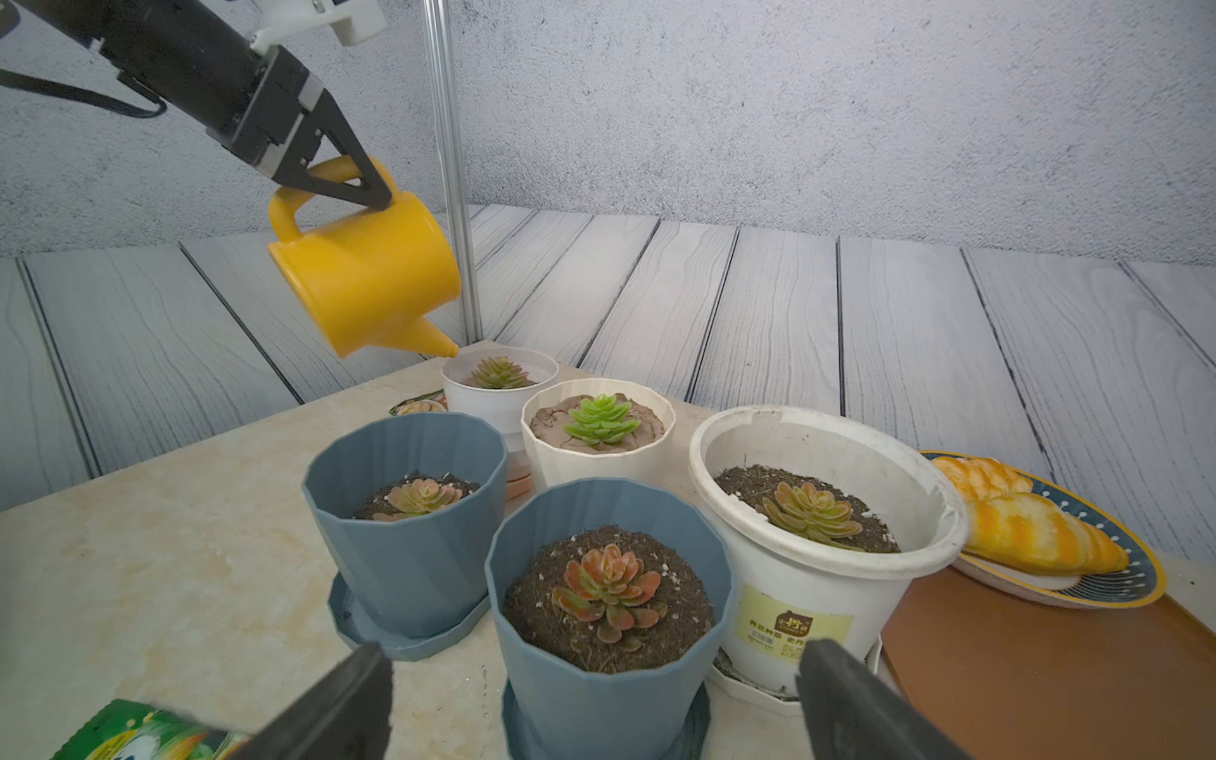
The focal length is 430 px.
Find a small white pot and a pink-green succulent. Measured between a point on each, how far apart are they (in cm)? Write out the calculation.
Small white pot: at (812, 589), depth ≈ 23.6 cm
Pink-green succulent: at (605, 592), depth ≈ 23.7 cm
Difference in the image plane ≈ 11.5 cm
Depth difference = 23.7 - 23.6 = 0.1 cm
Total distance = √(difference in the image plane² + depth difference²) = √(11.5² + 0.1²) = 11.5 cm
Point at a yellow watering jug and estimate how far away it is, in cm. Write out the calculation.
Pixel: (369, 270)
Edges: (303, 304), (443, 234)
Apparent size = √((443 - 303)² + (304 - 234)²) = 157 px
Real size ≈ 11.7 cm
Depth = focal length × real size / apparent size = 430 × 11.7 / 157 = 32.0 cm
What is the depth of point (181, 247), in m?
0.553
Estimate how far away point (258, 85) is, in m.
0.260
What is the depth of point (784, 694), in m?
0.284
